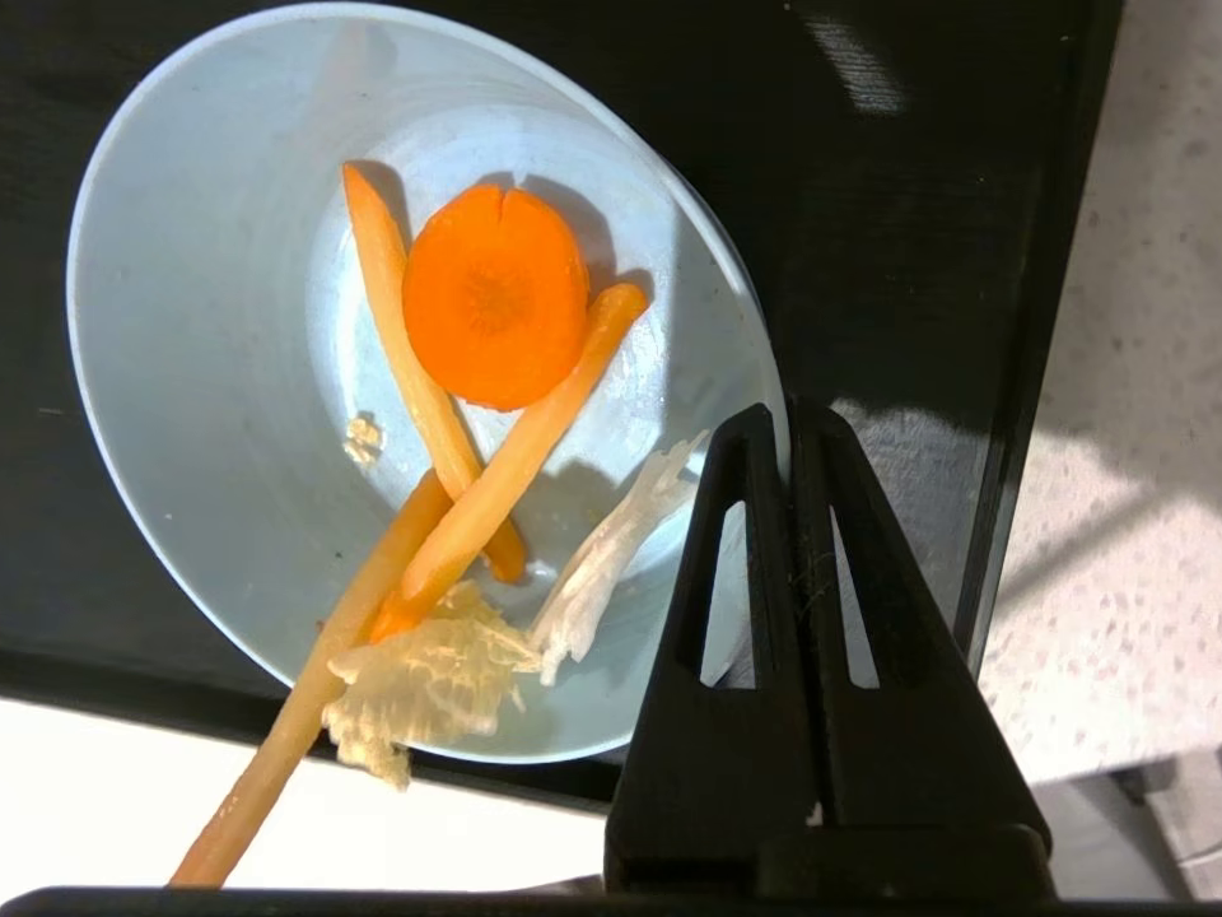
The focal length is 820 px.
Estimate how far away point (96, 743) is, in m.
0.257
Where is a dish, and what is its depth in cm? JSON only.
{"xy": [217, 383], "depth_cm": 15.9}
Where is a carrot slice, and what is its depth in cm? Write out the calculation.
Position in the image: (494, 296)
Edge pixels: (467, 400), (526, 192)
Apparent span = sqrt((526 - 467)**2 + (400 - 192)**2) = 216 px
Real span ~ 3.9 cm
Depth = focal length * real span / apparent span = 820 * 3.9 / 216 = 14.8 cm
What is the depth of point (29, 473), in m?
0.215
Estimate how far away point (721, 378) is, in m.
0.155
